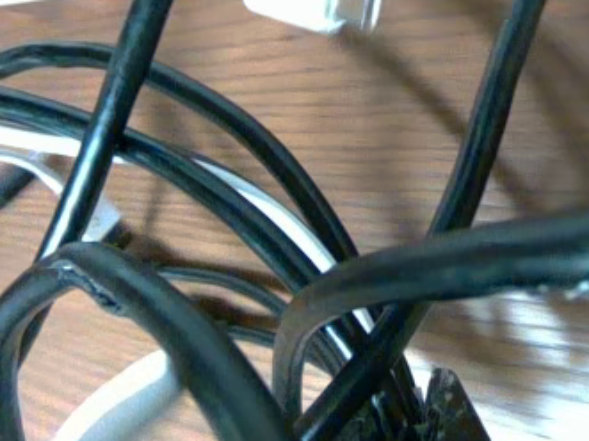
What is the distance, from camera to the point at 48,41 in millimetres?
220

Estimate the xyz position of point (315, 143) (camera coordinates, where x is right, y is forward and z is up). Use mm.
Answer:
(6, 162, 21)

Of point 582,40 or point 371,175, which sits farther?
point 371,175

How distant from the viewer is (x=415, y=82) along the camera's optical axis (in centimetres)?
14.3

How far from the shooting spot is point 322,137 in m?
0.161

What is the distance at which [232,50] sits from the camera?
7.12 inches

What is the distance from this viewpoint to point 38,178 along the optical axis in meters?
0.244

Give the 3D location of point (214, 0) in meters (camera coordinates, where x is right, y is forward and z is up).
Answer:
(-0.024, 0.185, 0.068)

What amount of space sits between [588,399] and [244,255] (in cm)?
10.4

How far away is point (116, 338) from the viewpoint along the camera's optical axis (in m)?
0.217

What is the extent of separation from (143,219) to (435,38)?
11.7 centimetres

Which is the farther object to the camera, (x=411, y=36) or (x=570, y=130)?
(x=411, y=36)

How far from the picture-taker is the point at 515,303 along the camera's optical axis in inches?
5.02

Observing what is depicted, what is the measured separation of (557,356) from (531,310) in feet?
0.039

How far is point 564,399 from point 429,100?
0.254ft

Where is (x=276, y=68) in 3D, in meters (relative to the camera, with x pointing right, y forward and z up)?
(-0.005, 0.170, 0.044)

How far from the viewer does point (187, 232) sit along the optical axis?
19.3cm

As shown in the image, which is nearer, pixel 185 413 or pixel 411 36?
pixel 411 36

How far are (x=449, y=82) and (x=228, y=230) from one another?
0.082 metres

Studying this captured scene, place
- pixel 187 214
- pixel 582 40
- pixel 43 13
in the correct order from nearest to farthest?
pixel 582 40
pixel 187 214
pixel 43 13

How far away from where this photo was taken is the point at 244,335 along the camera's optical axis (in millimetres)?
180

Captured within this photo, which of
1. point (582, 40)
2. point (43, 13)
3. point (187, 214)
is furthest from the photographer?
point (43, 13)
